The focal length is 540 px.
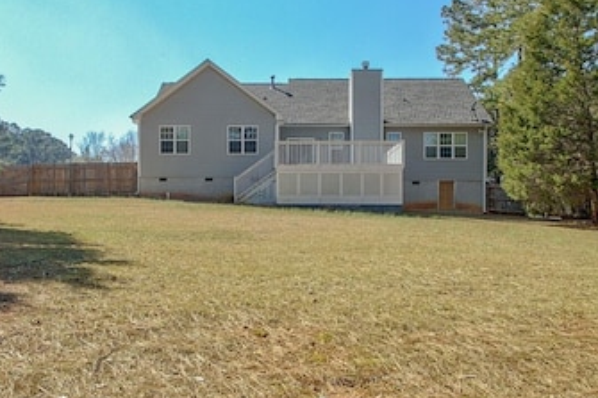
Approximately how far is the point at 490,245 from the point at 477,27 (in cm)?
2428

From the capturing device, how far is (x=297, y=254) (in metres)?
8.75

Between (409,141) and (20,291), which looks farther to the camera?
(409,141)

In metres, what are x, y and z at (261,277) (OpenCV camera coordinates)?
(-0.47, 0.98, 6.59)

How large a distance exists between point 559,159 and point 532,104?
2.09 m

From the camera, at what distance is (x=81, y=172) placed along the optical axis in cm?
2899

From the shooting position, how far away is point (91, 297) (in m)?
5.33

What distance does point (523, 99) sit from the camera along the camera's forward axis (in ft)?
63.3

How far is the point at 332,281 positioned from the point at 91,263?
337cm

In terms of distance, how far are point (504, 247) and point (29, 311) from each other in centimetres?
892

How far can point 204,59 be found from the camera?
24.4 metres

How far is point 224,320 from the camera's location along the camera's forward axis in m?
4.62

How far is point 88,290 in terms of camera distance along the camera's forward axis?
222 inches

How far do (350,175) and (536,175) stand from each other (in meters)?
6.90

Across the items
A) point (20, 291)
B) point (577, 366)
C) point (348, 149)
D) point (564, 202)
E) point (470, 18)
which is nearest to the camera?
point (577, 366)

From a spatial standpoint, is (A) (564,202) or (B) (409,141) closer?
(A) (564,202)

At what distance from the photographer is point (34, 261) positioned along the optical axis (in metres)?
7.36

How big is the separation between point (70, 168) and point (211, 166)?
9507 millimetres

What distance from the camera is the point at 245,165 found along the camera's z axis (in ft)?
81.3

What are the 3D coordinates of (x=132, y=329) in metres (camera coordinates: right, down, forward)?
(-1.36, 1.07, 4.29)

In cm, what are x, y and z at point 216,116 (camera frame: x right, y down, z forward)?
(-381, -373, 2487)

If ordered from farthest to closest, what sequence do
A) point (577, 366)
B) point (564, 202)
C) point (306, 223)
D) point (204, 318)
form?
1. point (564, 202)
2. point (306, 223)
3. point (204, 318)
4. point (577, 366)

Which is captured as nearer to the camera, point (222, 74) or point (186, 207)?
point (186, 207)
